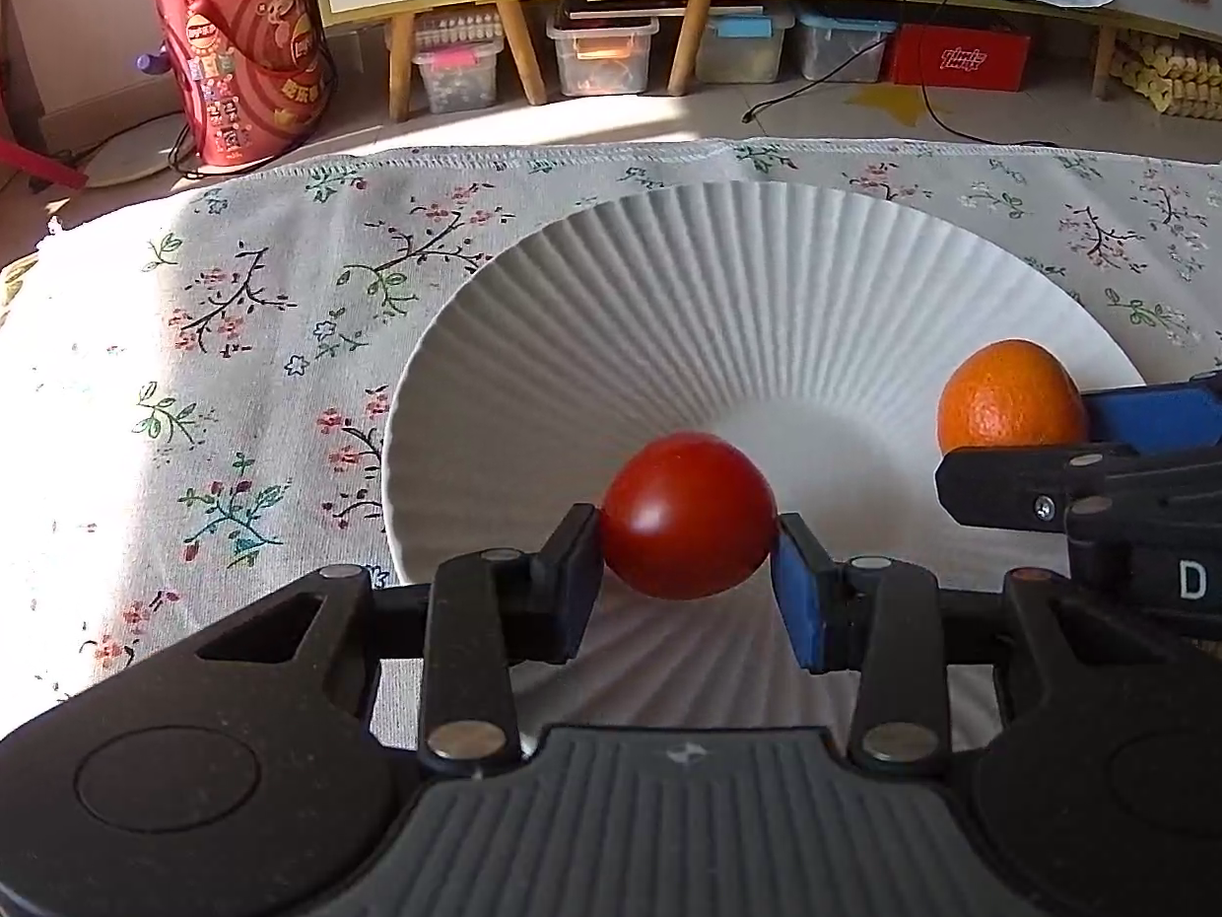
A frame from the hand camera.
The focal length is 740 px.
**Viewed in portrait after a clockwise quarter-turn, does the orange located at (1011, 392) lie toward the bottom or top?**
bottom

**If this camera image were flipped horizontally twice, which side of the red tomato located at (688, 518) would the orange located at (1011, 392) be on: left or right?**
right

